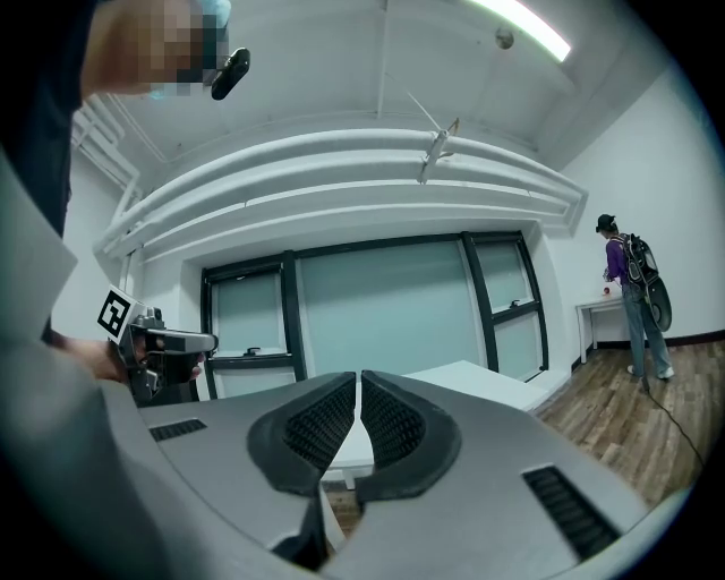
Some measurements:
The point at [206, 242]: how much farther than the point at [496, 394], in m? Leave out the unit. 0.64
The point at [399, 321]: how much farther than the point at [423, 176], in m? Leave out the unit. 0.41
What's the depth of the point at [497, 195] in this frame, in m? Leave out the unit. 1.31
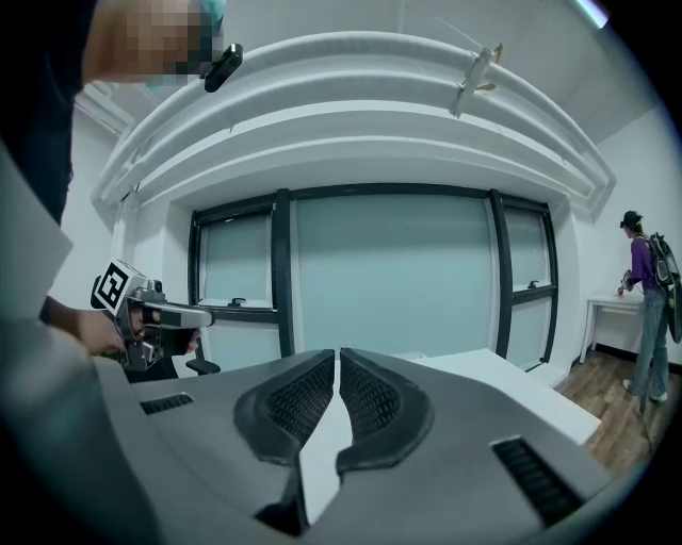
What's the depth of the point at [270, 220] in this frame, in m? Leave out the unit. 1.16
